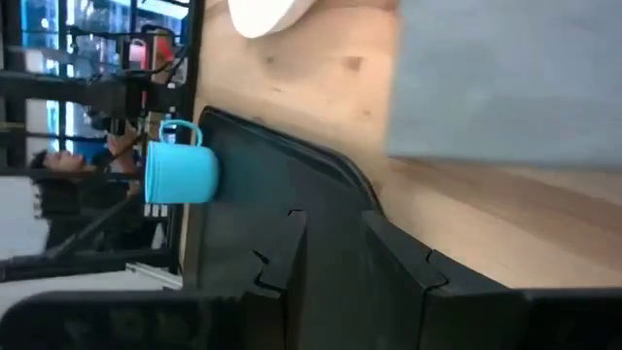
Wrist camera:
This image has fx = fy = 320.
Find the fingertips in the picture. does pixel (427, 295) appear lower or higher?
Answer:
Lower.
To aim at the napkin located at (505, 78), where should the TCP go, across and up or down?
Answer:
Right: 6.2 cm, up: 4.8 cm.
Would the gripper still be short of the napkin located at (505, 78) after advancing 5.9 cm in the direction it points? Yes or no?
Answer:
No.
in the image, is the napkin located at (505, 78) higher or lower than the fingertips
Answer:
Higher.
